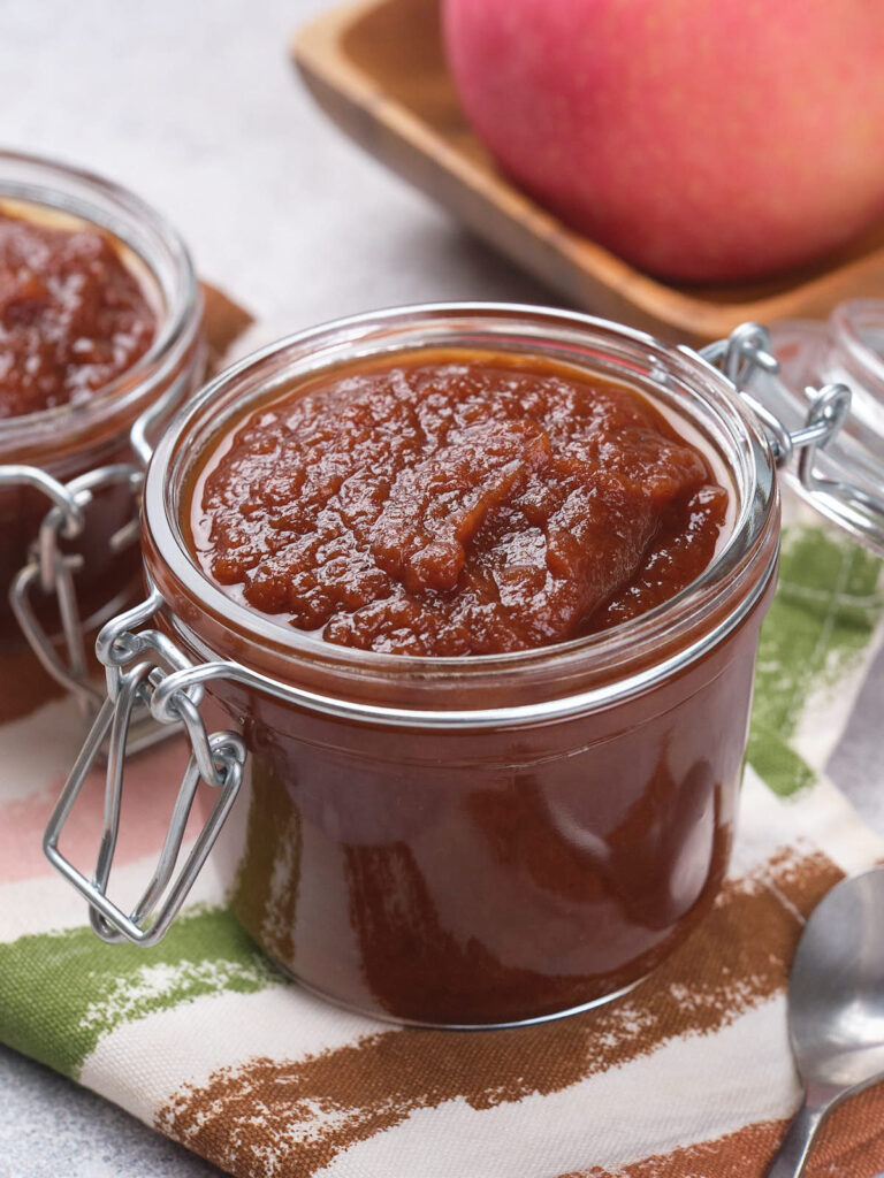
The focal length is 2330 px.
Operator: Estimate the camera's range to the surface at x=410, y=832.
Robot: Estimated at 13.2 inches.
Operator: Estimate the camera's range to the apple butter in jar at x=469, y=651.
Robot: Estimated at 13.0 inches.
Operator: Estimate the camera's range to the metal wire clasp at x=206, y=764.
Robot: Estimated at 13.0 inches.
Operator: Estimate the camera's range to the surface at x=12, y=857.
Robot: Estimated at 15.5 inches.
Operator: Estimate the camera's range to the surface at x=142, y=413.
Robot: Estimated at 16.8 inches.
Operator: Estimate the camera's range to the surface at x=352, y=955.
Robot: Estimated at 14.1 inches.
